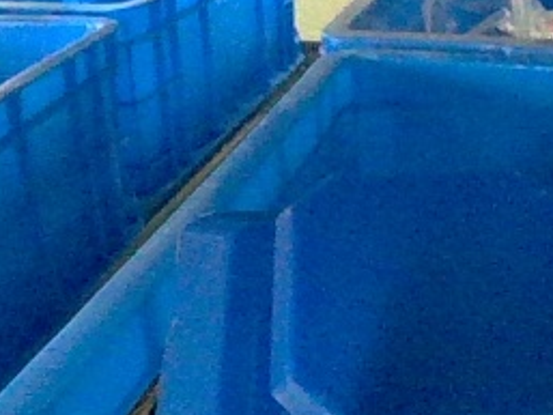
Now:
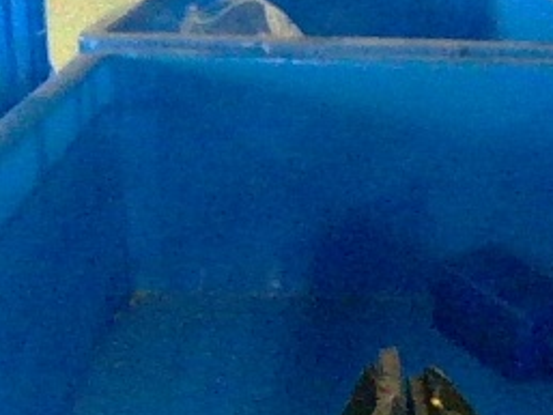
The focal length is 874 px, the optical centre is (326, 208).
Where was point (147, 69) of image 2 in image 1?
[387, 70]
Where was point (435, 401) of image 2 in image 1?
on the gripper
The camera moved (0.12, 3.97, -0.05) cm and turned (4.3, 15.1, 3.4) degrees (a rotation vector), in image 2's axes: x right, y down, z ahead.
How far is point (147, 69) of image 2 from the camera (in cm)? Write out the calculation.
Match in image 1: (387, 70)
Lens distortion: small
With the camera's turn undone = (387, 70) rotated by (-4.3, -15.1, -3.4) degrees = (148, 139)
Shift in y = 139 − 69 = 70 px
Pixels from centre = 139 − 208 = -69 px
Depth = (focal length × move down − pixels from centre × move ahead) / shift = (874 × 3.97 − (-69) × (-0.05)) / 70 = (3469.78 − 3.45) / 70 = 3466.33 / 70 = 49.5 cm
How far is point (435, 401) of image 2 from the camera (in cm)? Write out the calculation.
Match in image 1: it moves with the camera, so can't triangulate
Depth ≈ 9.3 cm
